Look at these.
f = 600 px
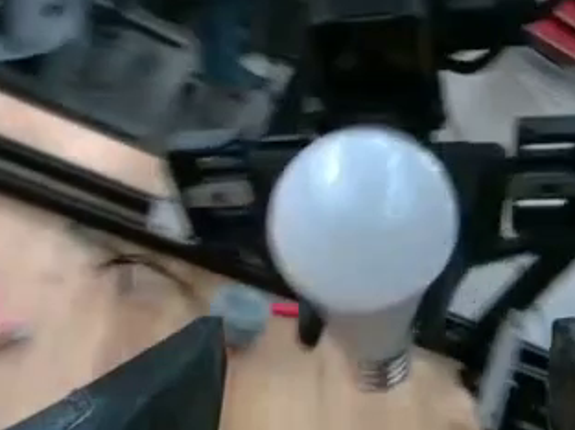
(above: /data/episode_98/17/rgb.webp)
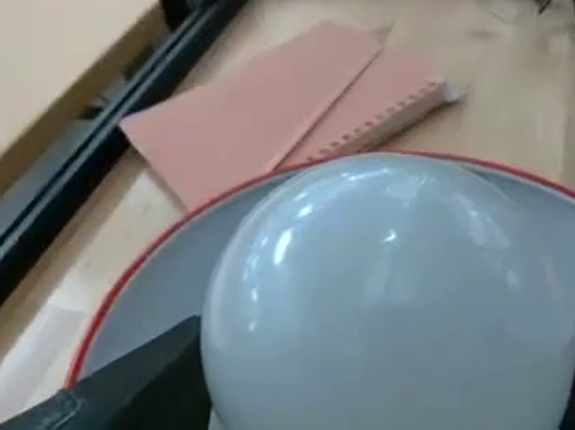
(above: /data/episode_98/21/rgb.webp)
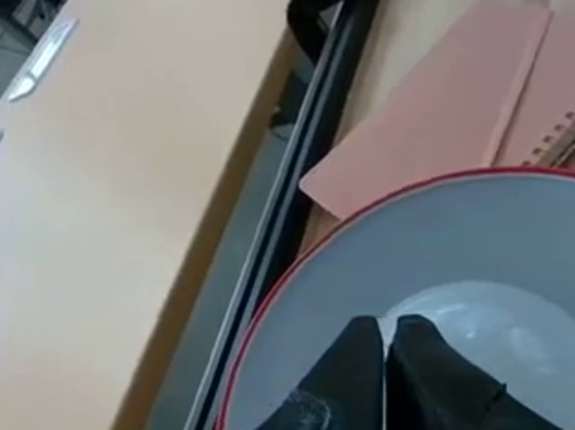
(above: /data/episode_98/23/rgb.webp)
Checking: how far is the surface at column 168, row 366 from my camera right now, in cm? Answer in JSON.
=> {"answer_cm": 46.1}
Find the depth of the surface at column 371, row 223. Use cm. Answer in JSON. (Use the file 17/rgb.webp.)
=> {"answer_cm": 14.8}
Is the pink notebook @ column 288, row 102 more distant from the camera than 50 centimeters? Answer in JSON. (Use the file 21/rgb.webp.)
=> {"answer": false}
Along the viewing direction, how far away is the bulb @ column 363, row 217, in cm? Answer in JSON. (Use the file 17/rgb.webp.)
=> {"answer_cm": 14.8}
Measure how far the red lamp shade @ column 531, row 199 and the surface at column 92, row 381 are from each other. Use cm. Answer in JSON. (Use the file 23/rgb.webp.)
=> {"answer_cm": 41.1}
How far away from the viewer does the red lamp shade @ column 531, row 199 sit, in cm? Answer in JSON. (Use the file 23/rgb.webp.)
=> {"answer_cm": 14.3}
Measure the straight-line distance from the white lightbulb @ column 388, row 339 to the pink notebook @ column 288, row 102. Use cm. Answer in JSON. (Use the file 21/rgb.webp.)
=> {"answer_cm": 31.9}
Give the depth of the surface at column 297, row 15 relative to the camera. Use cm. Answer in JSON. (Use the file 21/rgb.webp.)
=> {"answer_cm": 49.6}
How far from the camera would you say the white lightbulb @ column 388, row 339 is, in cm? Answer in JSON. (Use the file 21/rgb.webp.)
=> {"answer_cm": 8.1}
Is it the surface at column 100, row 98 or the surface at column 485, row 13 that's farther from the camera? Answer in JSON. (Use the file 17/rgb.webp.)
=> {"answer": "surface at column 100, row 98"}
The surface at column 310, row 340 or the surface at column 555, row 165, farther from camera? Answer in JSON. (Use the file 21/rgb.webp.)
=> {"answer": "surface at column 555, row 165"}
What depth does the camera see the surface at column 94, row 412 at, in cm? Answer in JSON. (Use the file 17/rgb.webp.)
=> {"answer_cm": 7.0}
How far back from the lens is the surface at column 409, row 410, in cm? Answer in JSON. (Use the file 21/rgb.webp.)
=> {"answer_cm": 8.1}
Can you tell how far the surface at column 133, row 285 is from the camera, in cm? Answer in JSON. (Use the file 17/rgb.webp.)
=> {"answer_cm": 62.1}
